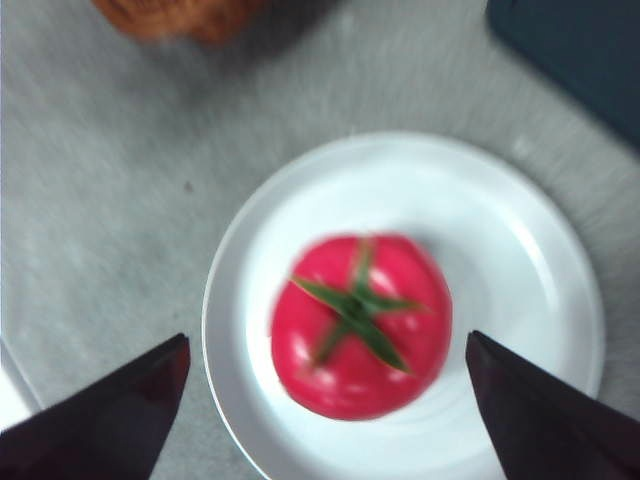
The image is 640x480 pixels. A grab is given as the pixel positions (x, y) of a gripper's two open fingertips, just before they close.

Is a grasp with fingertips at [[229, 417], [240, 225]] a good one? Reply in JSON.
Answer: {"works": false, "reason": "misses"}

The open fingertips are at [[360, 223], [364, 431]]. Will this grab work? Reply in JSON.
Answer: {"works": true}

